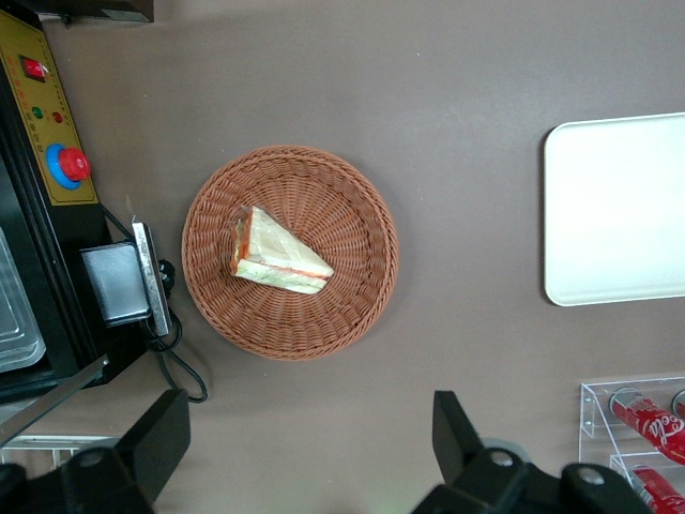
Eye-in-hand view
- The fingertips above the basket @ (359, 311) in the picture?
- No.
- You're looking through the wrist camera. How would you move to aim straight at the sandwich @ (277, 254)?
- Left 69 mm, then up 5 mm.
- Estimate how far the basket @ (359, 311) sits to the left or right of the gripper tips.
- Right 34 mm.
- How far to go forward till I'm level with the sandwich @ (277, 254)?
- 351 mm.
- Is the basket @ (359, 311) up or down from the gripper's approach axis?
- Down.
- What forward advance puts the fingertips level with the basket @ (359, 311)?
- 416 mm.
